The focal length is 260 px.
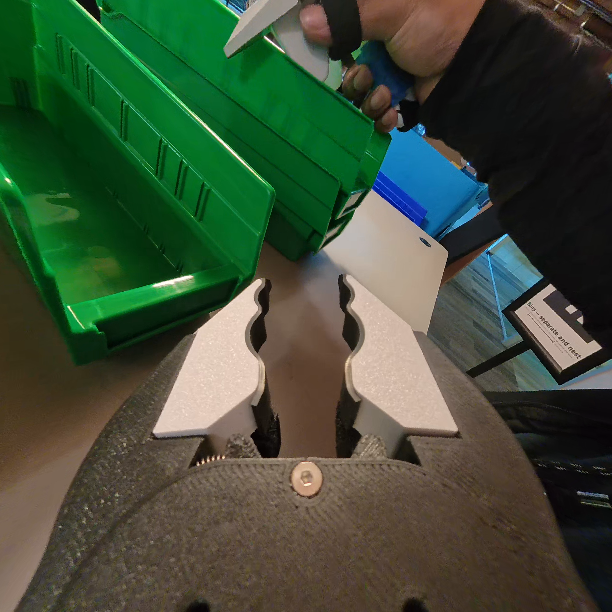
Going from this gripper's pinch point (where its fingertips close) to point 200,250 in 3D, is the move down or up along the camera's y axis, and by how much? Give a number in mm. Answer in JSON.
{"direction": "up", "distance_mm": 24}

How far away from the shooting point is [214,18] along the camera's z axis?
0.660 ft

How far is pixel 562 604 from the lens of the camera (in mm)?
39

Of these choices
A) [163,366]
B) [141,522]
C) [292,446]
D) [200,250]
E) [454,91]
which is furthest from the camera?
[454,91]

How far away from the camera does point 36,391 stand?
0.397 feet

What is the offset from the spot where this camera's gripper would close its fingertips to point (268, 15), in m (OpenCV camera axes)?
(-0.026, -0.187, 0.027)

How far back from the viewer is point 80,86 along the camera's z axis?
0.664 ft

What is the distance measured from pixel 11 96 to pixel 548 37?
428mm

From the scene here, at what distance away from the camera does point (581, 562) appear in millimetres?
164

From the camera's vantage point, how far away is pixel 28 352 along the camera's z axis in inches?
5.07

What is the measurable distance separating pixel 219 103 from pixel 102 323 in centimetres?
22.6

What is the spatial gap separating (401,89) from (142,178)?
229 millimetres

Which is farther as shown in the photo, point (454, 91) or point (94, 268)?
point (454, 91)

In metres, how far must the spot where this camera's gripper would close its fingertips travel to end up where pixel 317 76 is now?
0.17

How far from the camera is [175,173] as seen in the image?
17.4cm

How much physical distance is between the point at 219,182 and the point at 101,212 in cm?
12.1

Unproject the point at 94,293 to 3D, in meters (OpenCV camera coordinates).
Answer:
(-0.134, -0.008, 0.163)

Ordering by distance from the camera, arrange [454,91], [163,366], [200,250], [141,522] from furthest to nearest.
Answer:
[454,91] > [200,250] > [163,366] > [141,522]

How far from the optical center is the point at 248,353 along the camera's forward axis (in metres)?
0.08

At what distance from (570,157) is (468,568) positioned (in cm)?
27.8

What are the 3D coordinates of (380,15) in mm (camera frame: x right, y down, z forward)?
(52, -204, 180)

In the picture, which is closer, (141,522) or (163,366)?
(141,522)

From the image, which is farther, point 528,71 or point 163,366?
point 528,71

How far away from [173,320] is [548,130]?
0.29 meters

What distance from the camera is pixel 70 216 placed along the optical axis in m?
0.19

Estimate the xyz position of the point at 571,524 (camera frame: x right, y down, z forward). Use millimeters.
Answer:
(191, 157, 185)

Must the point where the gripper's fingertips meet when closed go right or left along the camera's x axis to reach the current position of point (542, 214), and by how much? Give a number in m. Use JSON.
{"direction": "right", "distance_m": 0.202}
